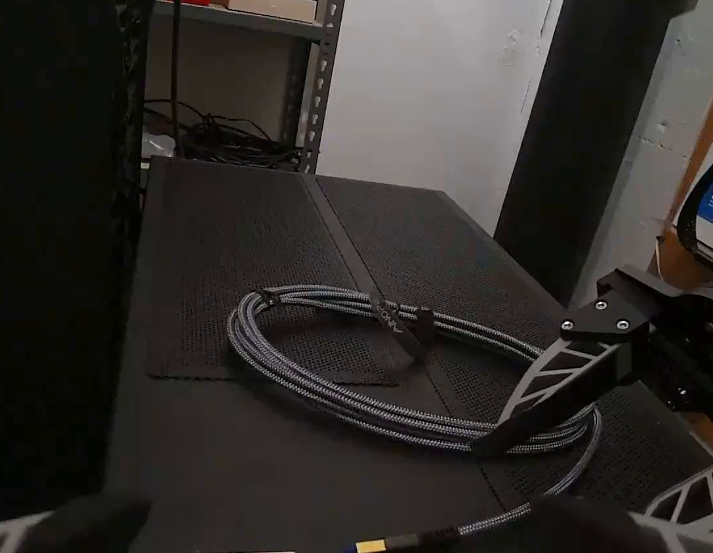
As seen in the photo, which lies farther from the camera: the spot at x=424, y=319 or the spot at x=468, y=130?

the spot at x=468, y=130

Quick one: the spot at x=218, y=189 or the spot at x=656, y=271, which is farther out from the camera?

the spot at x=656, y=271

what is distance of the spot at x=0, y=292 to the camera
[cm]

~44.4 centimeters

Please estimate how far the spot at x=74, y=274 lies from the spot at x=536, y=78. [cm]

~167.0 centimeters

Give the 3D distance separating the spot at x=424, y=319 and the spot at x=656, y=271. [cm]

~136.2 centimeters

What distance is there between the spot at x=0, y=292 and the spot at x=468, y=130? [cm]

~159.9 centimeters

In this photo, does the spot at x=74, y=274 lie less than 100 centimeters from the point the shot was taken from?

yes

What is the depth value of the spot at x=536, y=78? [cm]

~184.5 centimeters

